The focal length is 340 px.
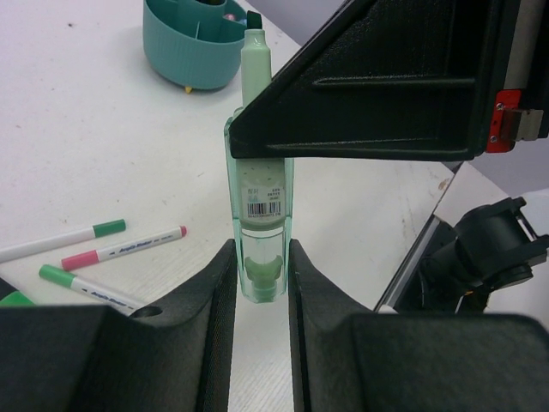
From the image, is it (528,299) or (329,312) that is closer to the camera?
(329,312)

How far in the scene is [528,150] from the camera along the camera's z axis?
0.58 meters

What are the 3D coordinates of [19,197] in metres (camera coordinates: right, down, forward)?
(-0.264, -0.011, 0.335)

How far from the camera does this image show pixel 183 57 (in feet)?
1.46

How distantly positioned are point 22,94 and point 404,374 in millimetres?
513

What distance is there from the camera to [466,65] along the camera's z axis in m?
0.10

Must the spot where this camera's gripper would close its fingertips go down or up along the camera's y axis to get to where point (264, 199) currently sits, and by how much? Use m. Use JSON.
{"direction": "up", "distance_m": 0.028}

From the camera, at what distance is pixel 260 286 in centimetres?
14.2

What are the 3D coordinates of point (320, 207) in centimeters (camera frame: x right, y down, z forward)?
(5.7, -0.2, 46.9)

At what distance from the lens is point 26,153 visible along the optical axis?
362 millimetres

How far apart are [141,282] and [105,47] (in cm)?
37.0

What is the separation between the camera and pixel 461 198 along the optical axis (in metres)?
0.58

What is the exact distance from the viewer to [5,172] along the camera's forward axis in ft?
1.13

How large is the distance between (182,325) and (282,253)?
8.2 cm

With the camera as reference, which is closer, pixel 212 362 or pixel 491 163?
pixel 212 362

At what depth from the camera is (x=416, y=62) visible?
102mm

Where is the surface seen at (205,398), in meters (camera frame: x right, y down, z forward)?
(-0.017, 0.043, 0.075)

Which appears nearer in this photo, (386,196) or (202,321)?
(202,321)

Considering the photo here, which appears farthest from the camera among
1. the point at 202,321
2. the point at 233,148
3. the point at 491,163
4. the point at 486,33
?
the point at 491,163

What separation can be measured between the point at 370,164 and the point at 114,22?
1.546 ft

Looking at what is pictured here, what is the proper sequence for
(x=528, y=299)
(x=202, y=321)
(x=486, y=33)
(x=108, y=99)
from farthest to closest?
(x=528, y=299), (x=108, y=99), (x=486, y=33), (x=202, y=321)

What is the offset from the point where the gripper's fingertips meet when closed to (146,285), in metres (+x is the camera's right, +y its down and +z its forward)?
(-0.125, 0.052, 0.184)

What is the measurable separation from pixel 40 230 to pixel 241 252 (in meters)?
0.29

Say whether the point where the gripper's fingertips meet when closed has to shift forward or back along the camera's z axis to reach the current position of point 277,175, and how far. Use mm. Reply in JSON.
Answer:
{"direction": "back", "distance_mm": 24}

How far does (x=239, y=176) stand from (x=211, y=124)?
0.38 metres

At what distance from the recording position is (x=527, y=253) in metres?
0.33

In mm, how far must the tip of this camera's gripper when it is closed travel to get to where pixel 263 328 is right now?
226
